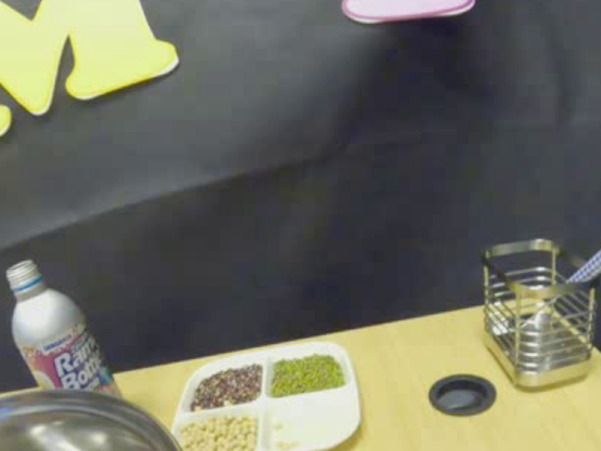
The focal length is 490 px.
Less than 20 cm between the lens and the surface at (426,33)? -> No.
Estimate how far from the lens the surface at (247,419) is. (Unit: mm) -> Approximately 351 mm.
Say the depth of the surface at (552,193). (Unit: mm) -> Its depth is about 580 mm.
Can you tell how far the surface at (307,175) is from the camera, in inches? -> I'd say 23.0 in.
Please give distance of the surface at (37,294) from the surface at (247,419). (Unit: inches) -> Close to 8.2 in.
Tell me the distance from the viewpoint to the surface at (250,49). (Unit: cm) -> Around 55.8 cm.
